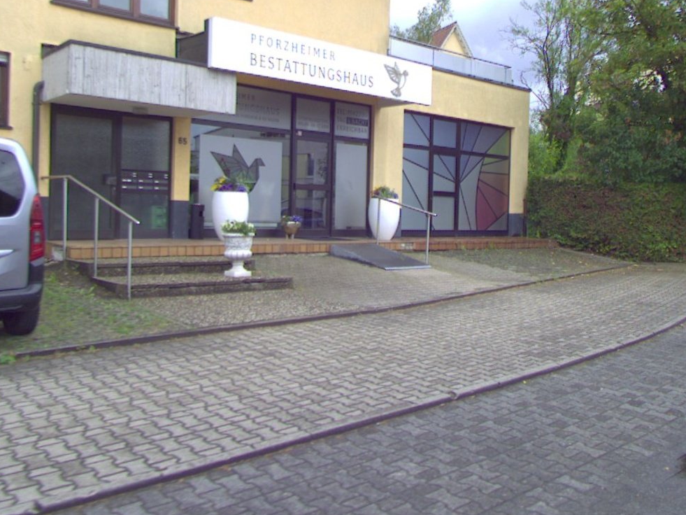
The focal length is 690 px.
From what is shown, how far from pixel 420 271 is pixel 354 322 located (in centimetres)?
422

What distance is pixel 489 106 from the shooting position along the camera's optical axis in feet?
58.9

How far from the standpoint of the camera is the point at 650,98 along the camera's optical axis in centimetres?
1685

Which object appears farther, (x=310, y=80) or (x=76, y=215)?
(x=310, y=80)

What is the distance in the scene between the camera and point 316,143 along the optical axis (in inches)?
678

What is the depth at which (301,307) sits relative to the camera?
27.3 ft

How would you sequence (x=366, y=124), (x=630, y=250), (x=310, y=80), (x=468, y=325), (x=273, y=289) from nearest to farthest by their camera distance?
1. (x=468, y=325)
2. (x=273, y=289)
3. (x=310, y=80)
4. (x=366, y=124)
5. (x=630, y=250)

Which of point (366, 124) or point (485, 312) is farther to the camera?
point (366, 124)

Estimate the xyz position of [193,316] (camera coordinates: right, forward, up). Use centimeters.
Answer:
(-162, 752, -61)

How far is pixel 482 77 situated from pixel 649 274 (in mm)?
6538

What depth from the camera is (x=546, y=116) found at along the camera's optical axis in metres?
26.8

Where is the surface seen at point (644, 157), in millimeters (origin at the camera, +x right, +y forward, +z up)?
(7722, 17822, 2485)

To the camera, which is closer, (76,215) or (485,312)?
(485,312)

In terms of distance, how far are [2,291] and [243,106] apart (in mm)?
7925

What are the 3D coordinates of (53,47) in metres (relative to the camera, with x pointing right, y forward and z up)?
(-4.40, 10.31, 3.07)

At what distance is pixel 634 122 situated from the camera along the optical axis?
59.1 ft

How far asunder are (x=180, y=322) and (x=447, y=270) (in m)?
6.21

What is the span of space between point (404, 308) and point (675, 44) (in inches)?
415

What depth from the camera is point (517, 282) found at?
38.3 feet

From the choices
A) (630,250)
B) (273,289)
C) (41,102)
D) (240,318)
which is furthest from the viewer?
(630,250)

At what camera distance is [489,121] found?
59.8 feet

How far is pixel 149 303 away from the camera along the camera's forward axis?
26.7 ft

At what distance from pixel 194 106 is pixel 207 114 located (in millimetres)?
1781
